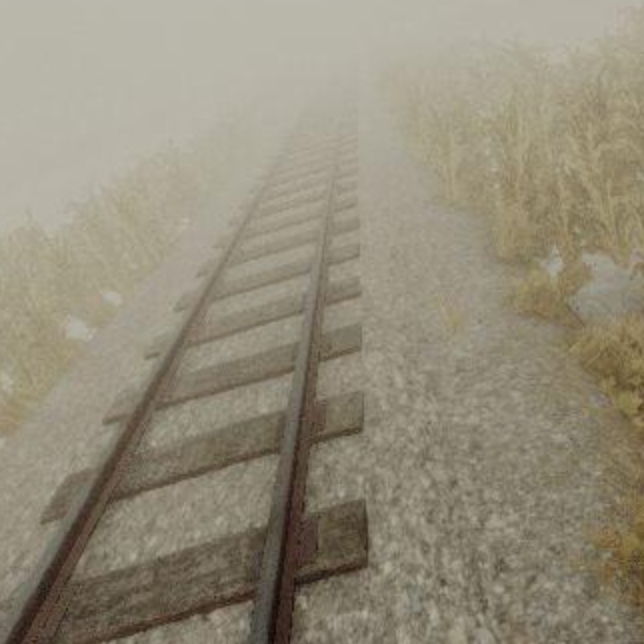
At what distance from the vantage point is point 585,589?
3.27 m

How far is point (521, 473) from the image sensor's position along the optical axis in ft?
13.4

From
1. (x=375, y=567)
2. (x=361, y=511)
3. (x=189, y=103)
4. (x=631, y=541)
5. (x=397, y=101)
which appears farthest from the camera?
(x=189, y=103)

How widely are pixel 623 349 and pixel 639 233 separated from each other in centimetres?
116

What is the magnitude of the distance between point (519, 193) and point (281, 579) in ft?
17.7

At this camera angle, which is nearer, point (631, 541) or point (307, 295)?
point (631, 541)

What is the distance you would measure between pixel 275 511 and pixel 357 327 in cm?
252

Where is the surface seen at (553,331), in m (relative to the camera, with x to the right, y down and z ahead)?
(2.12, 0.07, 5.72)

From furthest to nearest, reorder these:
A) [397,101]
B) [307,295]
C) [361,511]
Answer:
1. [397,101]
2. [307,295]
3. [361,511]

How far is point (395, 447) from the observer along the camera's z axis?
4548 millimetres

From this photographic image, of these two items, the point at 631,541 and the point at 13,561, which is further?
the point at 13,561

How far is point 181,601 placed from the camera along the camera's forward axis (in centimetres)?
394

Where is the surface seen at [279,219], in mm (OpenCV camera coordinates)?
(-720, -1855, 11221)

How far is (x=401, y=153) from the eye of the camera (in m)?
13.6

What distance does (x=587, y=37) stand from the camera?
27379mm

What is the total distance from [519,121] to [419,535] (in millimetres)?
6057

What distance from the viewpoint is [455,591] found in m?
3.46

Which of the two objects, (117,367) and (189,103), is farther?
(189,103)

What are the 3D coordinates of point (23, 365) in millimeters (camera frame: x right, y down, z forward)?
(-3784, 470, 8855)

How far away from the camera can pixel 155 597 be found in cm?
405

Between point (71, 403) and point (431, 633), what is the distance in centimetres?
537
